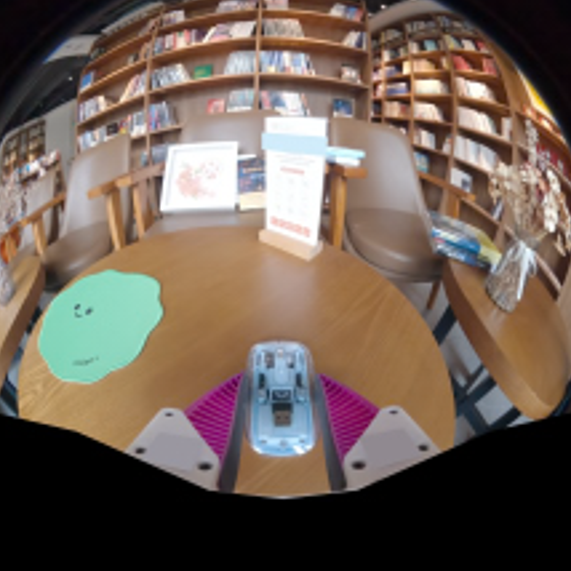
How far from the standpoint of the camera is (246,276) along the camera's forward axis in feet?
1.087

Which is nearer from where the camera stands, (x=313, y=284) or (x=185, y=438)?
(x=185, y=438)

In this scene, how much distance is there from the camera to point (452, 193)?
0.783 metres

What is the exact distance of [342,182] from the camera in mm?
652

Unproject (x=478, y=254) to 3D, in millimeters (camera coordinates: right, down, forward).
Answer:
(450, -72, 395)

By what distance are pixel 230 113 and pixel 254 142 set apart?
19.7 centimetres

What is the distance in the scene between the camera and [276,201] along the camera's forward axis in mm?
371

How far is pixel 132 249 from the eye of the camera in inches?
15.31

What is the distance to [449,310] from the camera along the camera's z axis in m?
0.581

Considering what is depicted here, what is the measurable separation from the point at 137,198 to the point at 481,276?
1035 millimetres

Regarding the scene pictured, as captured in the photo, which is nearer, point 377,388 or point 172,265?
point 377,388

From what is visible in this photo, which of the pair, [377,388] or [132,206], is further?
[132,206]

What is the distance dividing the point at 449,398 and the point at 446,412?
0.018 meters

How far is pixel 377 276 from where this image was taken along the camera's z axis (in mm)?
345

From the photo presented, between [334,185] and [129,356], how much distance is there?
700mm

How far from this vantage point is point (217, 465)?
0.062 metres

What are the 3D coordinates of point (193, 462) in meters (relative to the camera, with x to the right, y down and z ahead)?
(-0.033, 0.065, 0.061)

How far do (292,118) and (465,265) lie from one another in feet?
1.499

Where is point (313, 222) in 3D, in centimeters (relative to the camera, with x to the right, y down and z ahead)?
(4.3, -9.6, 34.7)

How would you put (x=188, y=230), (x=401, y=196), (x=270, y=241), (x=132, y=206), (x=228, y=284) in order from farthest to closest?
1. (x=401, y=196)
2. (x=132, y=206)
3. (x=188, y=230)
4. (x=270, y=241)
5. (x=228, y=284)

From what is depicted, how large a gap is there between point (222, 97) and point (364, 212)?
1664 mm

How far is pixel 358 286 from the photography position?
0.323m

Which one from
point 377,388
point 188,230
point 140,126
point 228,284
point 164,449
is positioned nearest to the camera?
point 164,449
